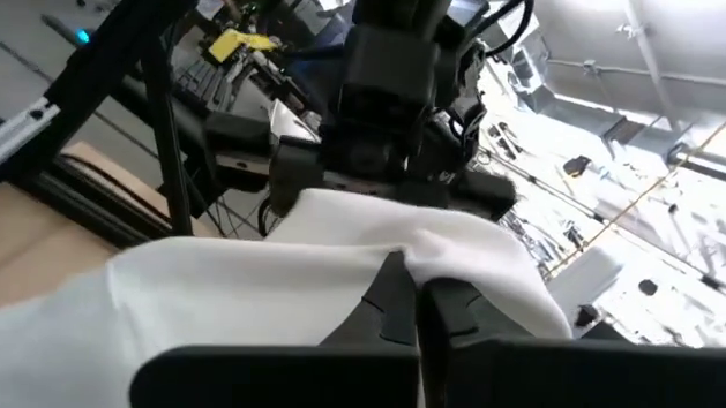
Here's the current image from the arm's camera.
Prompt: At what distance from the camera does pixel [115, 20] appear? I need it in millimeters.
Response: Roughly 373 mm from the viewpoint.

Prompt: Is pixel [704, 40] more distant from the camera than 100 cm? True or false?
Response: true

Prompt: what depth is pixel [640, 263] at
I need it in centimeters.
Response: The depth is 431 cm.

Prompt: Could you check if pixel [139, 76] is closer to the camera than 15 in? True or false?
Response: false

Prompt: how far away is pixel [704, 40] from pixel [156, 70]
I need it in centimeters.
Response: It comes to 337 cm.

